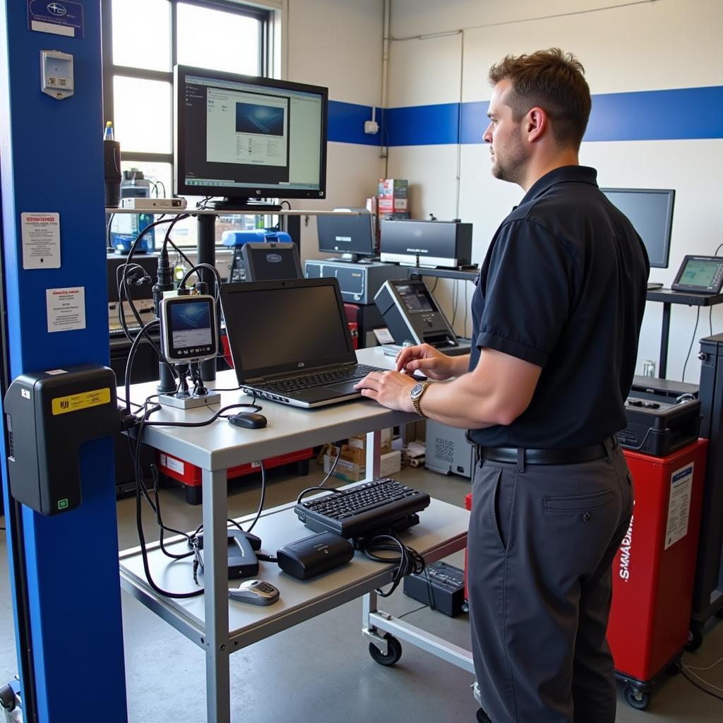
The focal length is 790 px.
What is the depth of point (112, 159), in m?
1.783
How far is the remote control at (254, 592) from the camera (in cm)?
180.5
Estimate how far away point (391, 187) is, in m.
5.887
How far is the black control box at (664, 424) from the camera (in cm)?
241.6
